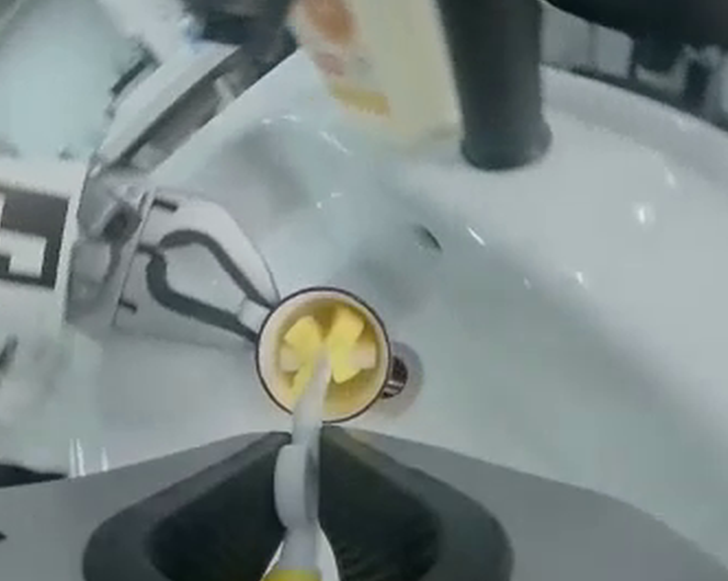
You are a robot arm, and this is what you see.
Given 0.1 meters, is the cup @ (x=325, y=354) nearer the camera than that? no
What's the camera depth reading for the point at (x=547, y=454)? 0.192 meters
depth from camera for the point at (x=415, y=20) 0.128 meters
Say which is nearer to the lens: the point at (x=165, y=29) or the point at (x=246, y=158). the point at (x=246, y=158)
